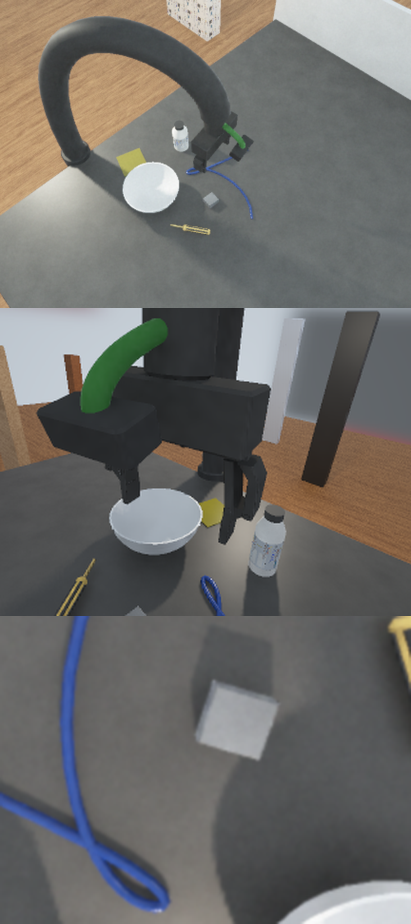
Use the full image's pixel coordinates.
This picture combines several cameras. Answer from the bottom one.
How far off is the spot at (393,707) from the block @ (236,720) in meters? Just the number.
0.091

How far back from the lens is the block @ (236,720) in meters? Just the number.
0.265

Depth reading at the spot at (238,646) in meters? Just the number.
0.273

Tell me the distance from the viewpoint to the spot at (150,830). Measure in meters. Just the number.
0.300

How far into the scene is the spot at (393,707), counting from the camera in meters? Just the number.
0.291

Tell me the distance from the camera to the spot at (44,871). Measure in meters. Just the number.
0.302

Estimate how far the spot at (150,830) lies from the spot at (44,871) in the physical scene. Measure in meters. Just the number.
0.070

